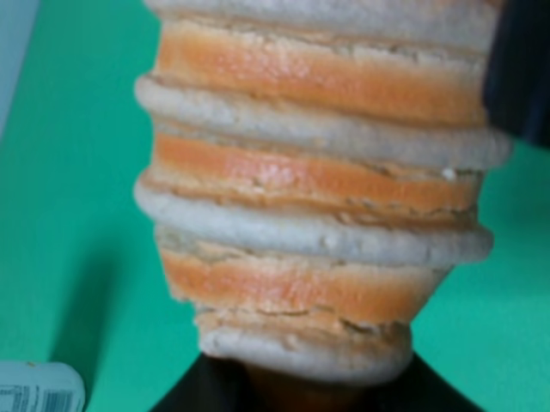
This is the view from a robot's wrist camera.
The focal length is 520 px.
1. distance camera pixel (333, 135)
(Unit: mm)
72 mm.
2. Does pixel (430, 333) appear closer to the camera than pixel (388, 134) in this picture?
No.
3. Could you figure out which of pixel (118, 172) and pixel (239, 176) is farther away?
Pixel (118, 172).
4. Guess how far the roll seen at (318, 197) is from the lens. (Unit: mm)
76 mm.
